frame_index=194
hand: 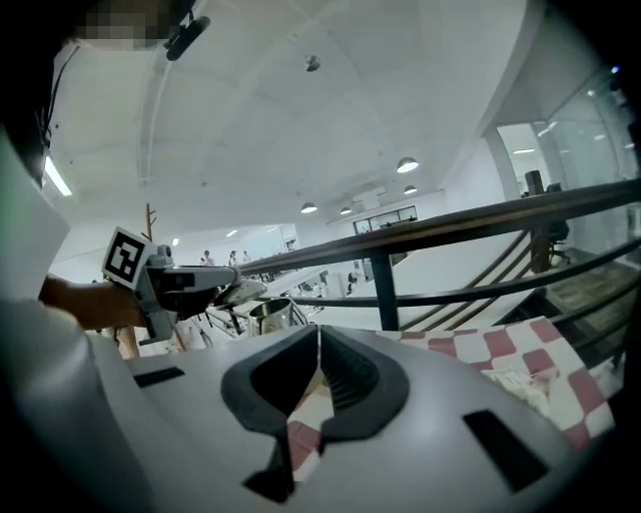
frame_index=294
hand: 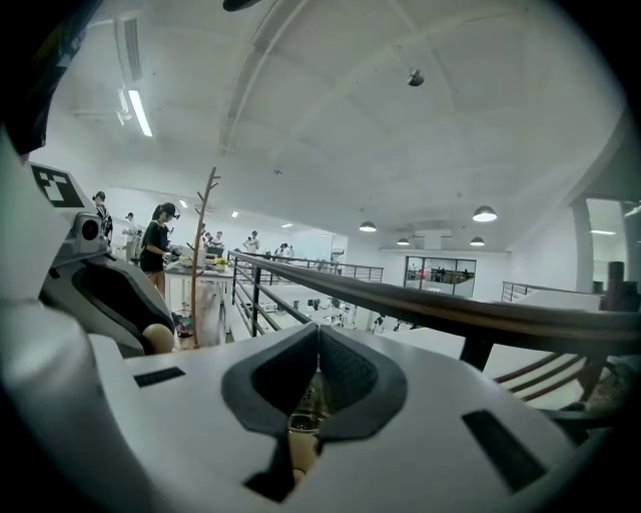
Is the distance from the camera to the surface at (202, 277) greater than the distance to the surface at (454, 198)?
no
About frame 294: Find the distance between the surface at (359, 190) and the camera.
429cm from the camera.
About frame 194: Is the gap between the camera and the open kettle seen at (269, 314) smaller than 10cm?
no
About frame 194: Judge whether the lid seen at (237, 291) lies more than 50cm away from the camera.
no
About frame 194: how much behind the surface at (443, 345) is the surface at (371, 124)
I'd say 246cm.
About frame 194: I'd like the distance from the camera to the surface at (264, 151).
The surface at (264, 151) sits about 305cm away.
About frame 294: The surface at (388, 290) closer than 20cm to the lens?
no
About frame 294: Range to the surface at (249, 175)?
Somewhere near 358cm.
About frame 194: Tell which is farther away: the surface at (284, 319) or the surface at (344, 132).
The more distant is the surface at (344, 132).
